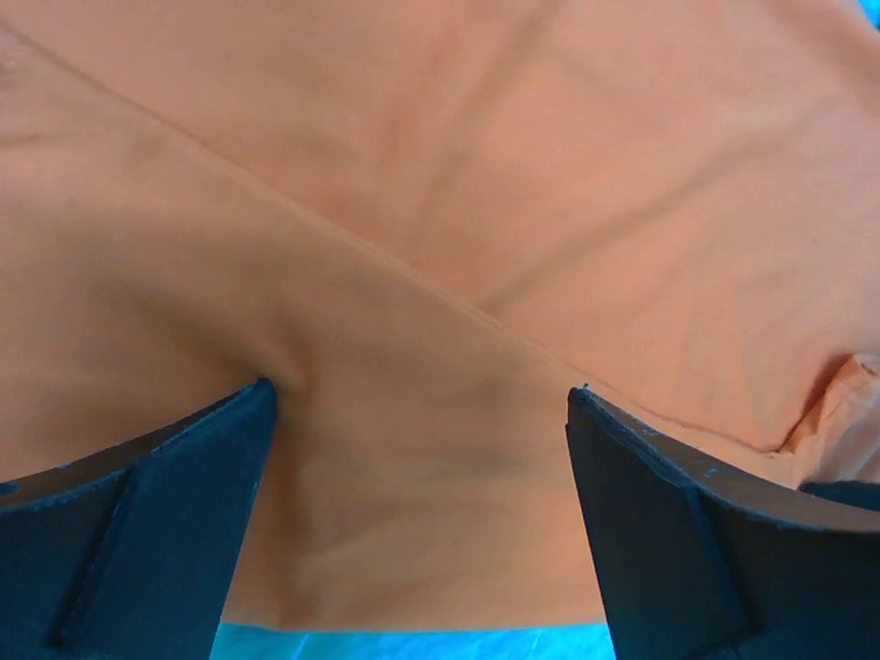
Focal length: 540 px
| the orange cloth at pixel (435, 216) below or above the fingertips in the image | above |
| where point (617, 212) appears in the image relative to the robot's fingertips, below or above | above |
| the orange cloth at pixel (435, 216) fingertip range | 60 mm |
